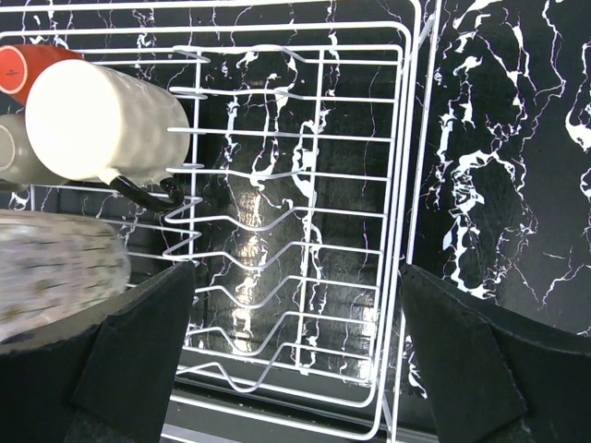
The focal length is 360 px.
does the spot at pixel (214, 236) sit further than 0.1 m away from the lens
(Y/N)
Y.

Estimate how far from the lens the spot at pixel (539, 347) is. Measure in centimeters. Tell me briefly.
From the lens, the spot at pixel (539, 347) is about 6.5 cm away.

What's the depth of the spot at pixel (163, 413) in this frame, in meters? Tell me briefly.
The camera sees the spot at pixel (163, 413) at a depth of 0.117 m.

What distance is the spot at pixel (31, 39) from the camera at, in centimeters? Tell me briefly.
Looking through the camera, the spot at pixel (31, 39) is about 38.3 cm away.

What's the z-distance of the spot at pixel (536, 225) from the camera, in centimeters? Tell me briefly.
The spot at pixel (536, 225) is at a depth of 28.6 cm.

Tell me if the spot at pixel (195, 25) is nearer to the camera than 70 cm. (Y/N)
Y.

